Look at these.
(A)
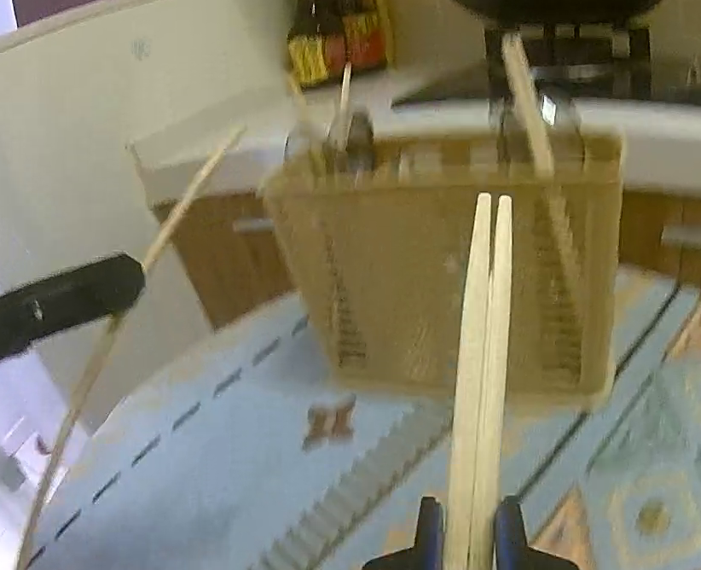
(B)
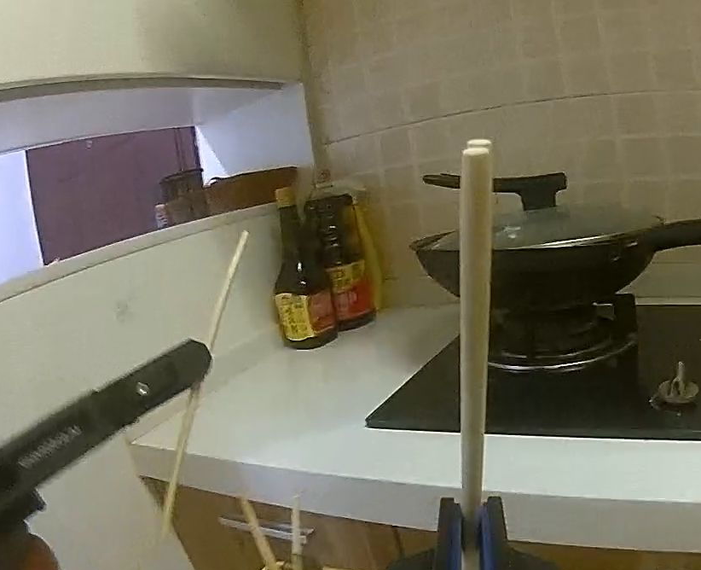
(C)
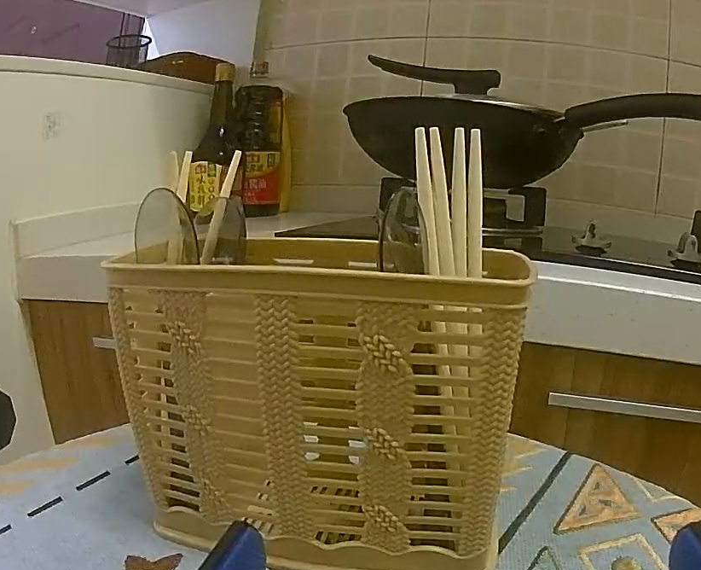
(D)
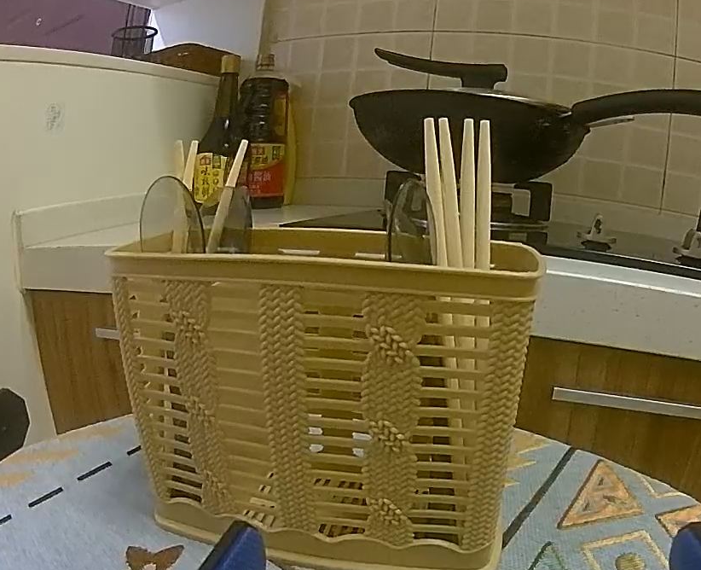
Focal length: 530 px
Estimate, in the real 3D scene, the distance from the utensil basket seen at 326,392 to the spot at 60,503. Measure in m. 0.206 m
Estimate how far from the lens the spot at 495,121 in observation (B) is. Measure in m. 0.897 m
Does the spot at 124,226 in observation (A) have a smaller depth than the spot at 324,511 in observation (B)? No
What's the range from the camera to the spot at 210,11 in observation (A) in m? 0.746 m
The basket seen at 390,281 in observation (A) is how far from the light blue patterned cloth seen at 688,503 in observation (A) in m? 0.195 m
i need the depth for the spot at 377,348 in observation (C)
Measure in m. 0.192 m
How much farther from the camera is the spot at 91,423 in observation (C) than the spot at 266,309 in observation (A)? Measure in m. 0.129 m
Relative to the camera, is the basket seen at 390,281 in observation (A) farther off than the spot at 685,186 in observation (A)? No
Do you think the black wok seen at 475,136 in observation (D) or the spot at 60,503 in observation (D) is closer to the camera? The black wok seen at 475,136 in observation (D)
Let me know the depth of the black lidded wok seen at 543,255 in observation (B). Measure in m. 0.500 m
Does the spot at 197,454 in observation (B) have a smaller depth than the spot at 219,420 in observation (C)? No
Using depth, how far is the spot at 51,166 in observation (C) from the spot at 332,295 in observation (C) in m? 0.623 m
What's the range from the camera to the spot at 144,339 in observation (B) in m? 0.715 m
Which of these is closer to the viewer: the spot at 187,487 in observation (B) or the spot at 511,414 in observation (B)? The spot at 511,414 in observation (B)
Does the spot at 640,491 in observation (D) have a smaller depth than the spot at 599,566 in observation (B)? Yes
